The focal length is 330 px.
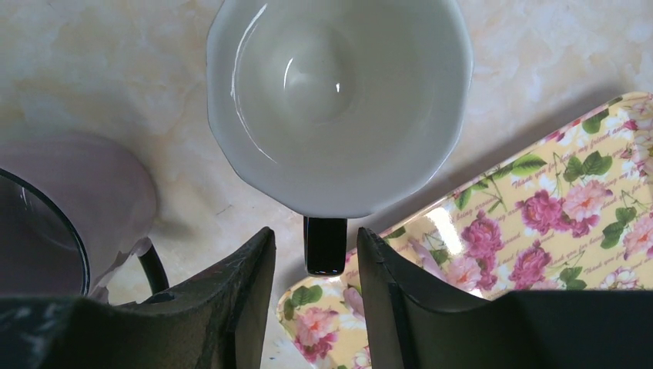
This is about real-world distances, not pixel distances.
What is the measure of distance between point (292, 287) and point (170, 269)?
8.7 cm

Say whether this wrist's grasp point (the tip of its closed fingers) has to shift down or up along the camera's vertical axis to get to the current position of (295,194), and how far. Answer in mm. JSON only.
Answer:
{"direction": "up", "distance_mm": 18}

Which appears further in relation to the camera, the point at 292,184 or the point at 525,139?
the point at 525,139

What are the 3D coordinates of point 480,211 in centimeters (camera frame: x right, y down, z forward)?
(11.0, 1.8, 23.9)

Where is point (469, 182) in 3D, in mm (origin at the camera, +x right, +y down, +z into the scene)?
(96, -3, 223)

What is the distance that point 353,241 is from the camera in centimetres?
23.7

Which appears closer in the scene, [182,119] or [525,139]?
[182,119]

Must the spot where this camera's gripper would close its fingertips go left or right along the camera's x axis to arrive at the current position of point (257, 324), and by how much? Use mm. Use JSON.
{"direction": "left", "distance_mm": 18}

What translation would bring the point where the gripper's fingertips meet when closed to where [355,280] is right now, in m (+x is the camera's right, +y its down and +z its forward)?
(0.025, 0.049, 0.097)

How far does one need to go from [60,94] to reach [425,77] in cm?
21.0

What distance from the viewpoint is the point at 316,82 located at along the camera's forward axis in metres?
0.206

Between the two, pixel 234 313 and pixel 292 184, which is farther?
pixel 292 184

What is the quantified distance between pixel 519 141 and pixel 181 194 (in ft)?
0.765

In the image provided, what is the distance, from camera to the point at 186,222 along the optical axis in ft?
0.738

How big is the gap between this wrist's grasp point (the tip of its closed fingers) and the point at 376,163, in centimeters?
5.0

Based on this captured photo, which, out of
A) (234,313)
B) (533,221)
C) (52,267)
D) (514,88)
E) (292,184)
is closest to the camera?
(234,313)

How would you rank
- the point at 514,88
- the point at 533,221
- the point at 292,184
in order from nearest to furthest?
the point at 292,184 < the point at 514,88 < the point at 533,221

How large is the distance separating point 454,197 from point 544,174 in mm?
67

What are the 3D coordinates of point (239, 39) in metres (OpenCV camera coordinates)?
(-0.025, -0.042, 0.094)

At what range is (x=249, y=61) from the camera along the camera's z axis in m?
0.101

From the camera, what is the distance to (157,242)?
0.227 m

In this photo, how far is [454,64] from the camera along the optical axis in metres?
0.098

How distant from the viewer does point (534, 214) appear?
0.244m

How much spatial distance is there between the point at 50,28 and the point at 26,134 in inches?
2.56

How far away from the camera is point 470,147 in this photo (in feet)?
0.749

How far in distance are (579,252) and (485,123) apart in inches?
5.27

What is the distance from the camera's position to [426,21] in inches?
3.85
